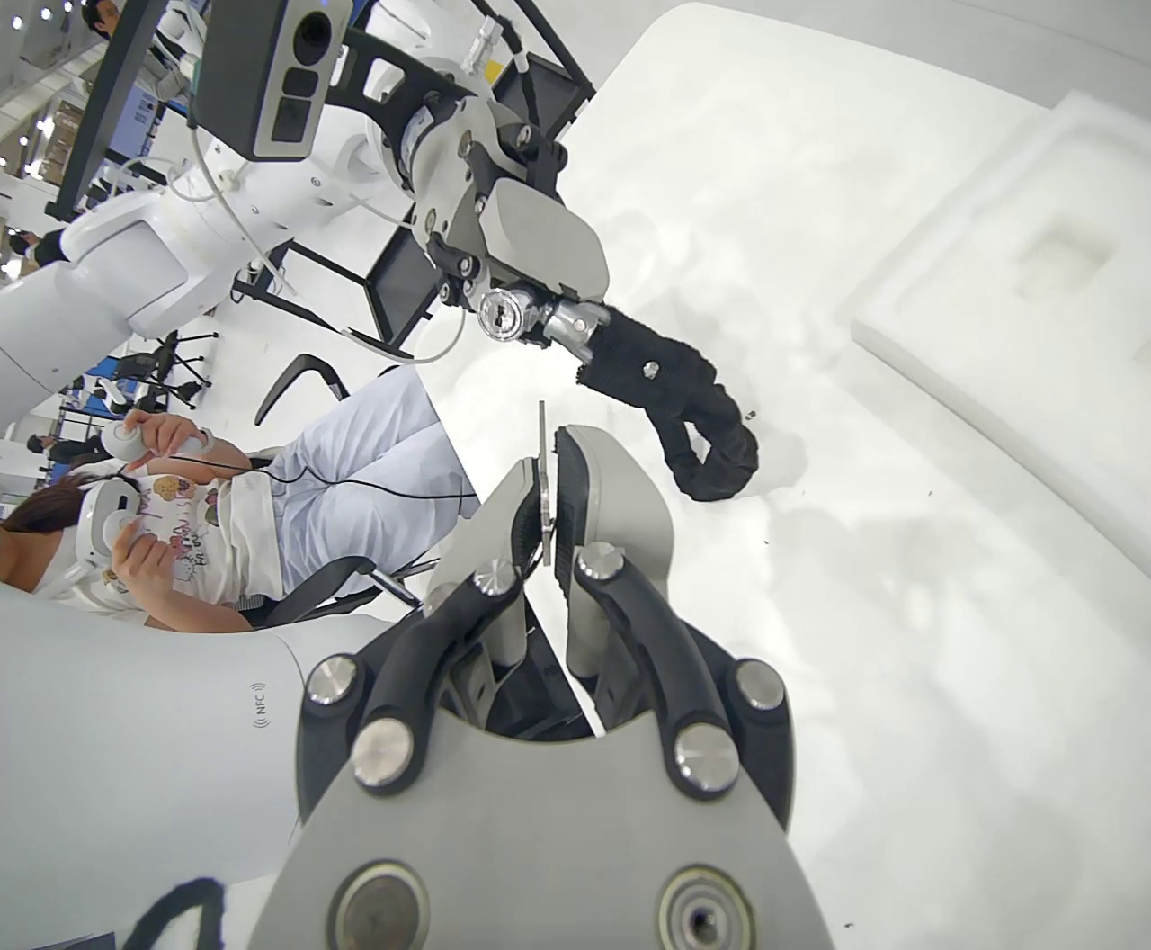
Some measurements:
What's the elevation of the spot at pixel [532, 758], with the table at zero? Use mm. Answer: 326 millimeters
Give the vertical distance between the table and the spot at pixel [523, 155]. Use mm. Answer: 271 millimeters
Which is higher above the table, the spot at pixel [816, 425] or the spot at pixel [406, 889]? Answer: the spot at pixel [406, 889]
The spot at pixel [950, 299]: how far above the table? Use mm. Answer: 37 millimeters
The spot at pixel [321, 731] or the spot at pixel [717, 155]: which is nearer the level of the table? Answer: the spot at pixel [717, 155]
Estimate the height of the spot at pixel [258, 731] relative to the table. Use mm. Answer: 216 millimeters
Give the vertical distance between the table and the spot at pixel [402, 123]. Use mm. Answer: 284 millimeters
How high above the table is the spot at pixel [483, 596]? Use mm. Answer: 317 millimeters
